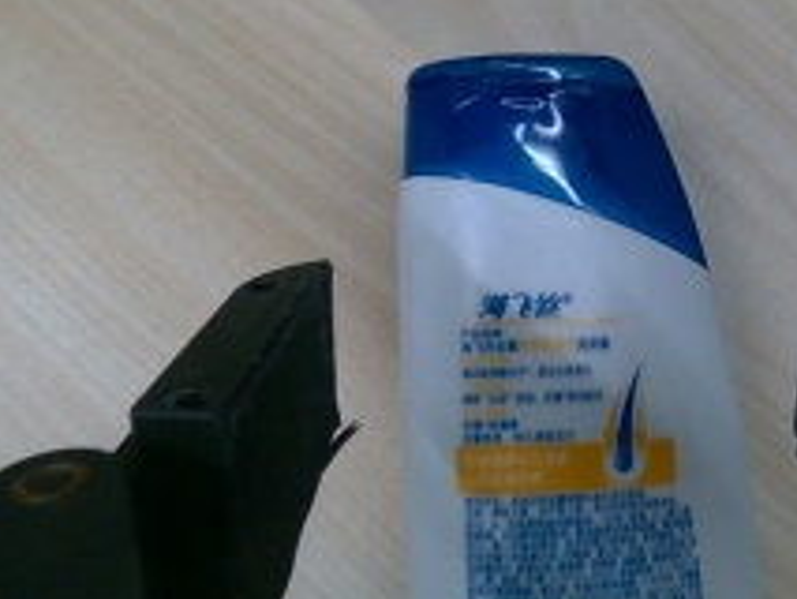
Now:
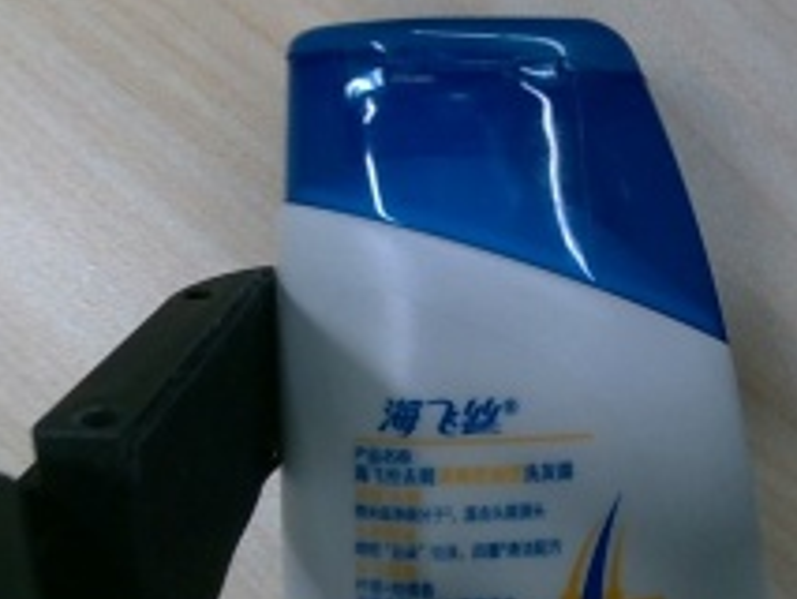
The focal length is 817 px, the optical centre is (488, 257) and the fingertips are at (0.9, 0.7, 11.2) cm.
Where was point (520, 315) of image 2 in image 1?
[570, 239]
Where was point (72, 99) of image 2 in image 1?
[229, 130]
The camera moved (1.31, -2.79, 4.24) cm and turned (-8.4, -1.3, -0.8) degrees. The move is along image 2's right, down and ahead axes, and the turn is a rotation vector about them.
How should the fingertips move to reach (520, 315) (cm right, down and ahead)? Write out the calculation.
Same point in image 1: (570, 239)
Lens distortion: small
Without the rotation = (570, 239) rotated by (8.4, 1.3, 0.8) degrees = (591, 119)
Shift in y = 119 - 315 = -196 px
Pixels from centre = 119 - 257 = -138 px
Depth = (focal length × move down - pixels from centre × move ahead) / shift = (817 × (-2.79) - (-138) × 4.24) / (-196) = (-2279.43 - (-585.12)) / (-196) = -1694.31 / (-196) = 8.6 cm
Right of the camera = (x - centre x) × depth / focal length = (520 - 488) × 8.6 / 817 = 0.3 cm
Down from the camera = (y - centre y) × depth / focal length = (315 - 257) × 8.6 / 817 = 0.6 cm
Offset = (right, down, depth) - fingertips = (0.3, 0.6, 8.6) - (0.9, 0.7, 11.2) = (-0.6, -0.1, -2.6) cm
If I closed now, would that point be between the fingertips? yes
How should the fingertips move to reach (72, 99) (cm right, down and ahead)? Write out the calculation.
Same point in image 1: (229, 130)
Lens distortion: small
Without the rotation = (229, 130) rotated by (8.4, 1.3, 0.8) degrees = (243, 1)
Shift in x = 243 - 72 = 171 px
Pixels from centre = 243 - 488 = -245 px
Depth = (focal length × move right - pixels from centre × move ahead) / shift = (817 × 1.31 - (-245) × 4.24) / 171 = (1070.27 - (-1038.8)) / 171 = 2109.07 / 171 = 12.3 cm
Right of the camera = (x - centre x) × depth / focal length = (72 - 488) × 12.3 / 817 = -6.3 cm
Down from the camera = (y - centre y) × depth / focal length = (99 - 257) × 12.3 / 817 = -2.4 cm
Offset = (right, down, depth) - fingertips = (-6.3, -2.4, 12.3) - (0.9, 0.7, 11.2) = (-7.2, -3.1, 1.1) cm
If I closed now, would that point be between the fingertips? no
